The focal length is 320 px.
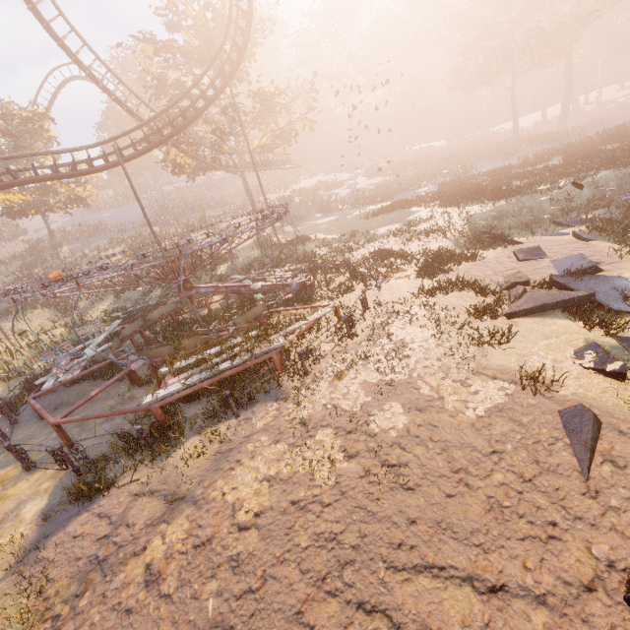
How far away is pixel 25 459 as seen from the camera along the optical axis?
788cm

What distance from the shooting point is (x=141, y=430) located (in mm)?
6883

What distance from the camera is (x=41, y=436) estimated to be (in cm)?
959

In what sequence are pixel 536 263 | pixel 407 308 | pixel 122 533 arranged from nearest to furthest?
pixel 122 533
pixel 407 308
pixel 536 263

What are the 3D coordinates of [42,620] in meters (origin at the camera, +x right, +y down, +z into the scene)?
(-3.84, 4.31, 4.44)

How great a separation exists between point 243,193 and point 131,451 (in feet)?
178

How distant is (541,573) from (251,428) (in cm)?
519

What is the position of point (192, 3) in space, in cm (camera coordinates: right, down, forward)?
(-1078, -2742, 2772)

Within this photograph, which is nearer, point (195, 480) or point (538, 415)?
point (538, 415)

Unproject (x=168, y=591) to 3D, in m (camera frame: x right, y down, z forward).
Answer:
(-2.00, 3.77, 4.30)

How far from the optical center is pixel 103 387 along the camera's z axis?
9438mm

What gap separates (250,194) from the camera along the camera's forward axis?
33.0 m

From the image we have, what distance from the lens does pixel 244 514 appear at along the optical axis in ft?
16.5

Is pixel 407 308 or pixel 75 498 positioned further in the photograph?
pixel 407 308

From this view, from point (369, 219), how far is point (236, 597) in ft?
83.6

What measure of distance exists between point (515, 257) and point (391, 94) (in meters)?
83.0

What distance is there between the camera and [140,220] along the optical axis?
161 ft

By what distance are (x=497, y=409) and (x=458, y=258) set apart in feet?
29.9

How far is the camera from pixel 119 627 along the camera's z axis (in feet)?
13.4

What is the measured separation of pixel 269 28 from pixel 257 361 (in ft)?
117

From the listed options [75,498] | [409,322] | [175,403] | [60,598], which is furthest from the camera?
[409,322]

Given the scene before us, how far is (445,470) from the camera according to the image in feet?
16.5

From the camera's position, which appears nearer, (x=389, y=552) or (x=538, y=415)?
(x=389, y=552)
